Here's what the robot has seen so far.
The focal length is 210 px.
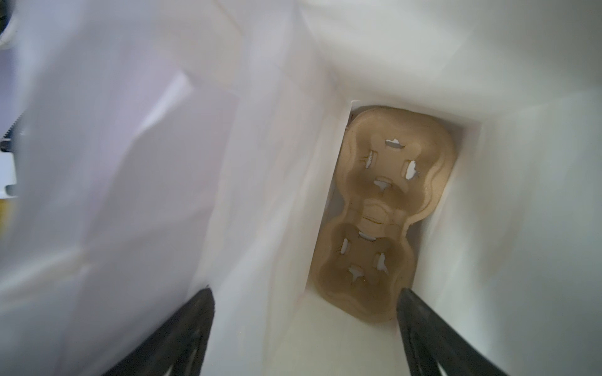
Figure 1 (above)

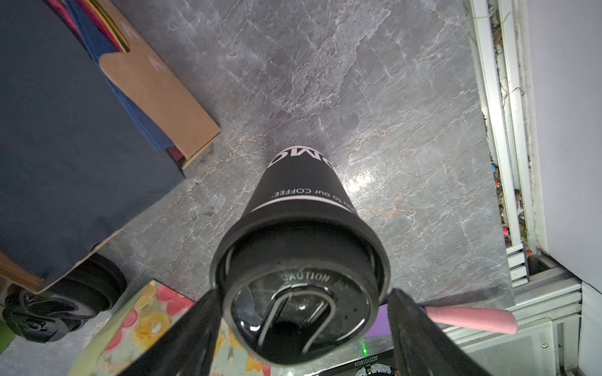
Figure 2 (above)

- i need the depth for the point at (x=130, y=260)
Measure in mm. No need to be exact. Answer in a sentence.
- I'd say 248 millimetres.
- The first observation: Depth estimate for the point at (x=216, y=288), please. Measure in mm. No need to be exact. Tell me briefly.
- Close to 100 millimetres.
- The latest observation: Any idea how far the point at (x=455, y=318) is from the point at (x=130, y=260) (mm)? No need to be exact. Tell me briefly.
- Looks like 416 millimetres.
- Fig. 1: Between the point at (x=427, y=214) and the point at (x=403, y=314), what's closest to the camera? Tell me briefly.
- The point at (x=403, y=314), by the look of it.
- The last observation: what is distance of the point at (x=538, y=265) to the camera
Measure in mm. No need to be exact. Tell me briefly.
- 335 millimetres or so.
